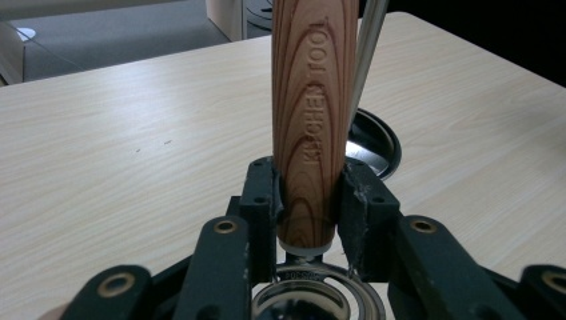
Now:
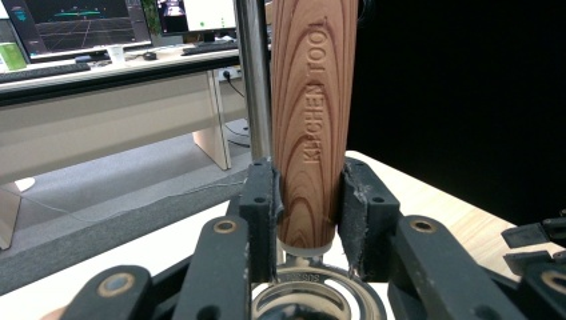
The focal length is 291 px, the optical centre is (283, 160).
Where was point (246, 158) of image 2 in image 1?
[262, 40]
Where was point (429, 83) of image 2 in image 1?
out of view
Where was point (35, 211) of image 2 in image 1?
[42, 63]
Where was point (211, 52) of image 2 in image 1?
out of view
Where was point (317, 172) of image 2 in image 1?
moved
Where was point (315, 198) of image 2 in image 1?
moved
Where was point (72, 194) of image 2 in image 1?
[79, 51]
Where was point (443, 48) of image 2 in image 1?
out of view
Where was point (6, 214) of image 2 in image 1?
[12, 58]
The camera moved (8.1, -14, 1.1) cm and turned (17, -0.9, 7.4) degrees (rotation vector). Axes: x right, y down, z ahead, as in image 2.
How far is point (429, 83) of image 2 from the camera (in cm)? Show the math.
Same point in image 1: out of view, so can't triangulate
Depth ≈ 103.4 cm
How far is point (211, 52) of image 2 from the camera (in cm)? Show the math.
Same point in image 1: out of view, so can't triangulate
Depth ≈ 131.4 cm
